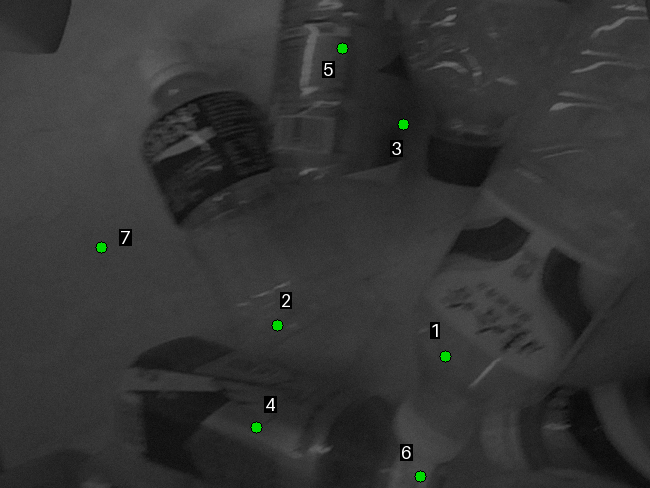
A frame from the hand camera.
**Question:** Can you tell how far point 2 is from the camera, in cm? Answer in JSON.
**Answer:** {"result_cm": 26.5}

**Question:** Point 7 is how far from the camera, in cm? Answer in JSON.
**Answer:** {"result_cm": 42.9}

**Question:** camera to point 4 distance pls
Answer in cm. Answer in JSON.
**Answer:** {"result_cm": 27.8}

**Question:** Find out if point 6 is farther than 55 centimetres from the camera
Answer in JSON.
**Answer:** {"result": false}

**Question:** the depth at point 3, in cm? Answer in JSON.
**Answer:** {"result_cm": 24.1}

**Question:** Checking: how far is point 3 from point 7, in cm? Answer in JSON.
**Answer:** {"result_cm": 27.4}

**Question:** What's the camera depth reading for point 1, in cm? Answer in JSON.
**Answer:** {"result_cm": 21.5}

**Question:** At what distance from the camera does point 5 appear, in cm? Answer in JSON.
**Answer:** {"result_cm": 22.1}

